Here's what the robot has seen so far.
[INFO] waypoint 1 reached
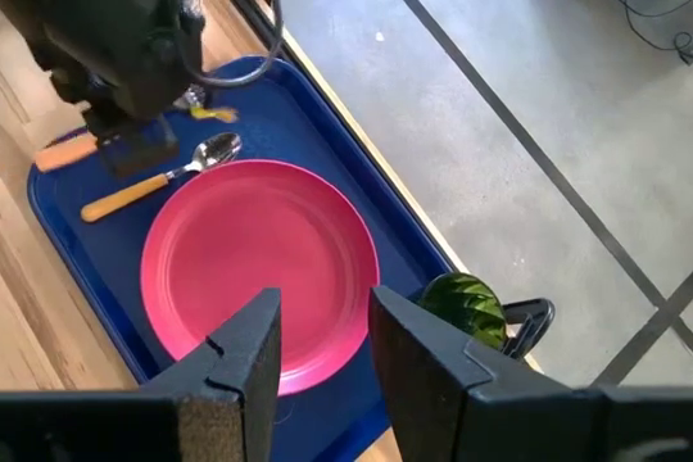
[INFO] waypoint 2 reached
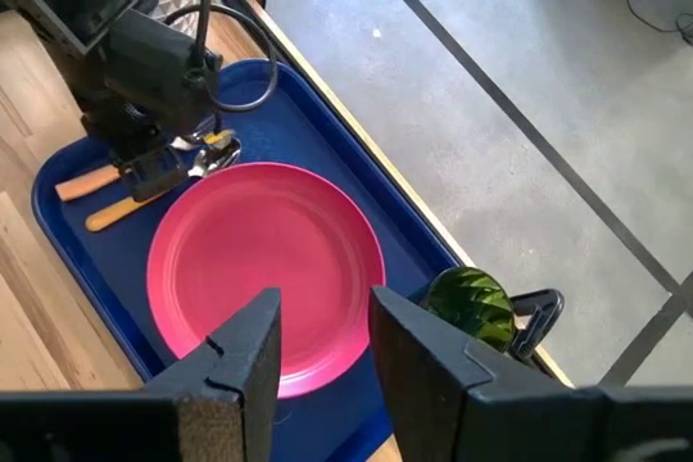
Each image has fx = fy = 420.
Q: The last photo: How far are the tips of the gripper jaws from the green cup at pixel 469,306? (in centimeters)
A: 33.8 cm in a straight line.
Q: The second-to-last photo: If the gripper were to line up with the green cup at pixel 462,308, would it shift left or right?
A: It's right for the green cup at pixel 462,308.
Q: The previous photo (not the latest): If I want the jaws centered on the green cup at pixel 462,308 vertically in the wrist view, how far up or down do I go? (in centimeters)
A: I'd say 15.2 cm down.
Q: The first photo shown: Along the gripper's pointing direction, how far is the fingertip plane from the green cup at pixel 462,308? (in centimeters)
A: Looks like 25.1 cm.
